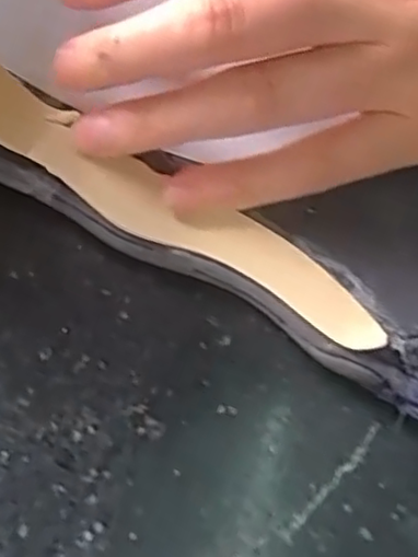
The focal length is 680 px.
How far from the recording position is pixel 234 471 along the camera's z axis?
186 millimetres

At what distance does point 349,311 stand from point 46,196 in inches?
3.40

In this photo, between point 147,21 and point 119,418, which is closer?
point 147,21

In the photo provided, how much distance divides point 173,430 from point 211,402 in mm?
12

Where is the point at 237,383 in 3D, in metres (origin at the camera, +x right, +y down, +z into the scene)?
(0.007, 0.027, 0.192)

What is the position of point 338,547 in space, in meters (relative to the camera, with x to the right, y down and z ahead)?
(0.029, 0.062, 0.183)

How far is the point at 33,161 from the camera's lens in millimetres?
187

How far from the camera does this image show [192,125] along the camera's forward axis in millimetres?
169

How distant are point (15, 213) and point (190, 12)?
0.266ft

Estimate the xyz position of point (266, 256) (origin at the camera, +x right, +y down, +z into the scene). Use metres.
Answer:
(0.015, -0.007, 0.189)

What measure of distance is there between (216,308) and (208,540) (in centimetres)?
5.6

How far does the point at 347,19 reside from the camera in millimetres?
159

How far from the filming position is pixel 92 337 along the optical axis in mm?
191

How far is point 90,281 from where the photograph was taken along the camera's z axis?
19.5cm

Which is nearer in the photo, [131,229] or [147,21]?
[147,21]

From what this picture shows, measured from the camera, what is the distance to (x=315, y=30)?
15.8cm

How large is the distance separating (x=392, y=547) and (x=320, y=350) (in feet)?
0.154

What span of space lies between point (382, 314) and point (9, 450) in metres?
0.101

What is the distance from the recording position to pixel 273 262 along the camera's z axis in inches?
7.43

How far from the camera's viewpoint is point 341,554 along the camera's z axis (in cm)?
18.3

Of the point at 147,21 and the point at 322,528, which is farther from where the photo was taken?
the point at 322,528
